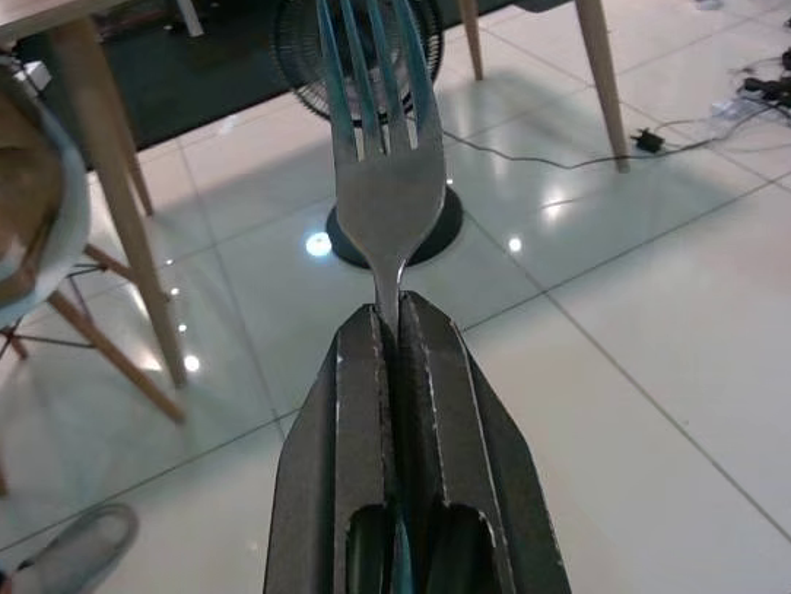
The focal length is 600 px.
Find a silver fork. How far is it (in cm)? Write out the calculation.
Position in the image: (391, 184)
Endpoints: (334, 155), (442, 144)
Span in the image = sqrt((442 - 334)^2 + (155 - 144)^2) = 109 px
True span: about 2.4 cm
Depth = focal length * true span / span in the image = 600 * 2.4 / 109 = 13.2 cm
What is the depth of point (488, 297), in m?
1.120
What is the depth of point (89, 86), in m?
0.858
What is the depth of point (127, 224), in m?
0.961
